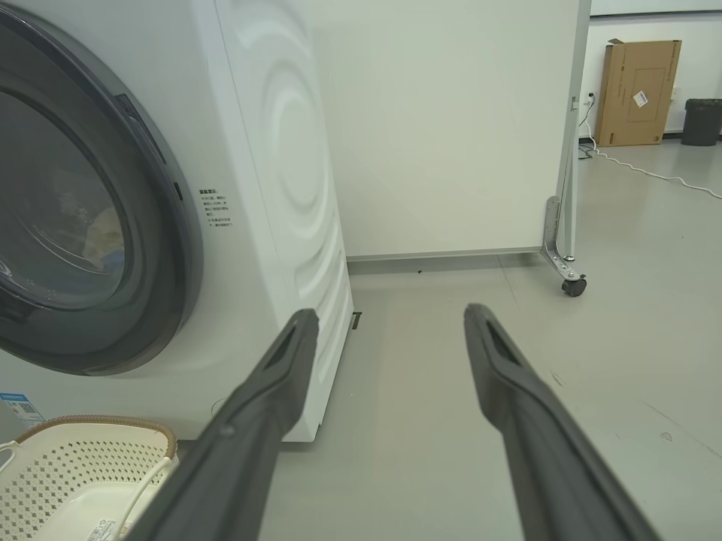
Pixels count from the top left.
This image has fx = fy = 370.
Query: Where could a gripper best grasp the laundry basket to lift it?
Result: By its handles or rim
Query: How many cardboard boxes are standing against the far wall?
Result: One
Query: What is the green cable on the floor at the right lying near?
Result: The cable is white, not green, and it runs across the floor near the cardboard box.
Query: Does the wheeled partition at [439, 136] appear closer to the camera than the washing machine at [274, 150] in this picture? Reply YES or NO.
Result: NO
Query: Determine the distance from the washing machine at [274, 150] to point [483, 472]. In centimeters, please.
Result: 57.1
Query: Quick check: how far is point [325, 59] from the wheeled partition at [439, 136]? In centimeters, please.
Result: 34.6
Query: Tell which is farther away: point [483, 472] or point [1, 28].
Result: point [483, 472]
